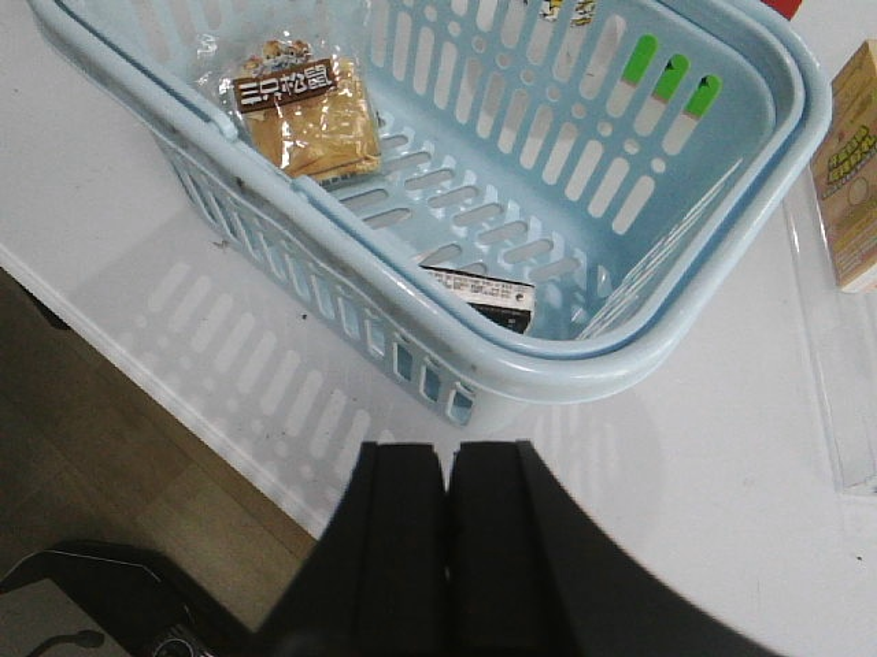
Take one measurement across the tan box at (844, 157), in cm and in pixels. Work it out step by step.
Physical span ≈ 16.3 cm
Opposite edges: (844, 66), (844, 290)
Span in the image = 290 - 66 = 224 px
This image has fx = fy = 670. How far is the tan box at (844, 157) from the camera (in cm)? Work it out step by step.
Distance = focal length · physical span / span in the image = 670 · 16.3 / 224 = 48.8 cm
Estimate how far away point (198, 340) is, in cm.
41.2
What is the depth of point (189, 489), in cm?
112.1
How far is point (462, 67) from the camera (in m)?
0.439
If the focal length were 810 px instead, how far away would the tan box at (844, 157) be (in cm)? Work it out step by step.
Distance = focal length · physical span / span in the image = 810 · 16.3 / 224 = 58.9 cm
